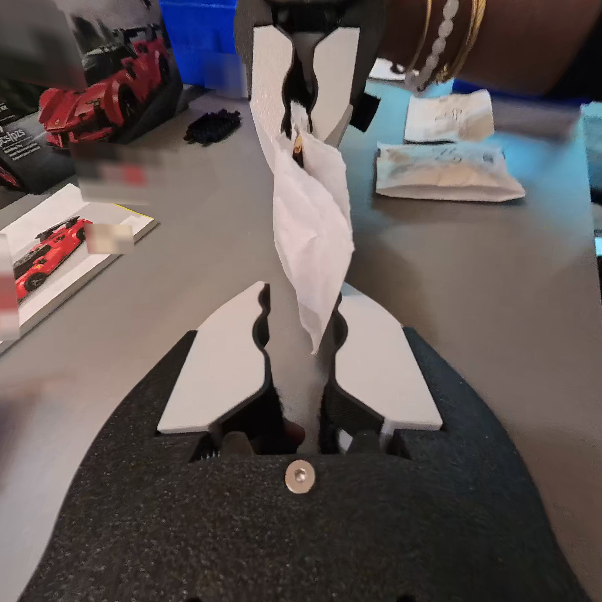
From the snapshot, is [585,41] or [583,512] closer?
[583,512]

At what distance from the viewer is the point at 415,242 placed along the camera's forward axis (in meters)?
0.232

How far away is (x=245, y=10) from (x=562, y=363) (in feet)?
0.999

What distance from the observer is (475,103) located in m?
0.337

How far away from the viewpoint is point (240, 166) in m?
0.313

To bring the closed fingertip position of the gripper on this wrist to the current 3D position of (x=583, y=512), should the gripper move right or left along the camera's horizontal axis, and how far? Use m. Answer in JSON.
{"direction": "right", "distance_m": 0.141}

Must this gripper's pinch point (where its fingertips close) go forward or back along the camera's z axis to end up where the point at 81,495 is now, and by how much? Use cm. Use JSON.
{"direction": "back", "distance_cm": 9.4}

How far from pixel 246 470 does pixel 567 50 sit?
388mm

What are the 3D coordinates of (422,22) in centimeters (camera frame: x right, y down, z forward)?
(9.5, -21.8, 19.7)

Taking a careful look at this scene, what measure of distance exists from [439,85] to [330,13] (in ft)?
1.294

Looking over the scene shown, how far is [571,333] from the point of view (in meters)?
0.178

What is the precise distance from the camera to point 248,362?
8.0 centimetres

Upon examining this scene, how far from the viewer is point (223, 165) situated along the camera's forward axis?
317 mm

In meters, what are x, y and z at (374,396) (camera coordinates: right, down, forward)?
(0.020, 0.026, 0.069)

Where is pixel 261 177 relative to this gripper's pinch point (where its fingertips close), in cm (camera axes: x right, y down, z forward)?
(-4.7, -13.8, 15.5)

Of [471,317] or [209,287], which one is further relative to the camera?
[209,287]

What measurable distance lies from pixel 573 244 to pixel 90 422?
39.8 cm

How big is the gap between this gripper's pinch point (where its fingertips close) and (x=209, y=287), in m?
0.103

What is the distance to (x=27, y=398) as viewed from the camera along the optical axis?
16.8 centimetres

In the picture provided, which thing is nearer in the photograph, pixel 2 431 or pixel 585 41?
pixel 2 431

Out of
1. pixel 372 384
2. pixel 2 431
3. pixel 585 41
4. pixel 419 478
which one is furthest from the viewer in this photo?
pixel 585 41

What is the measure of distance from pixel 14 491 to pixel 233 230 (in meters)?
0.227

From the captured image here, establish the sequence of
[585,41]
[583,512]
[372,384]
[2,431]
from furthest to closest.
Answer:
[585,41]
[2,431]
[583,512]
[372,384]

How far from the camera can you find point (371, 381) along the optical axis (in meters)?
0.073

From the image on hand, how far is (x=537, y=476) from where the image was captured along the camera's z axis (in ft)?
0.442

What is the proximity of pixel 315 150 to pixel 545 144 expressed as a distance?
35.9 cm

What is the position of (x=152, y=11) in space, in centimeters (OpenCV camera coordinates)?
(-18.7, -36.6, 31.9)
